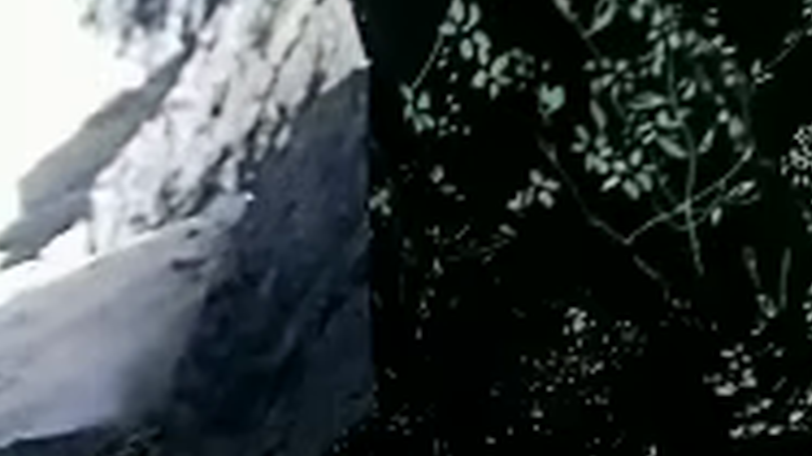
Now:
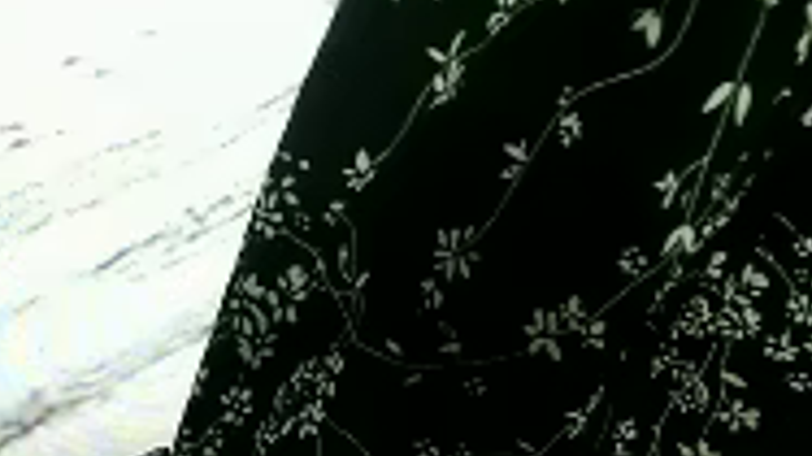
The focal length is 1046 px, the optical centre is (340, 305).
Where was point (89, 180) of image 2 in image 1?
out of view
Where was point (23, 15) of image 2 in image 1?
out of view
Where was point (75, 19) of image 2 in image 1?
out of view
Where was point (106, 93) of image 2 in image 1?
out of view
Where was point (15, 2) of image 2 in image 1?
out of view
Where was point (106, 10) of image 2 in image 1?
out of view
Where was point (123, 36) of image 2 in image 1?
out of view
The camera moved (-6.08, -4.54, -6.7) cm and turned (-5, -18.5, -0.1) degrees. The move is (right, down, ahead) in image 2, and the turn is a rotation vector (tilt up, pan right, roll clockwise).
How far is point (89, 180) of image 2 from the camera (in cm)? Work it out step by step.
Match in image 1: out of view, so can't triangulate
Estimated depth ≈ 17.4 cm
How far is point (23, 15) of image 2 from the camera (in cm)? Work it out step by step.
Match in image 1: out of view, so can't triangulate
Estimated depth ≈ 15.8 cm
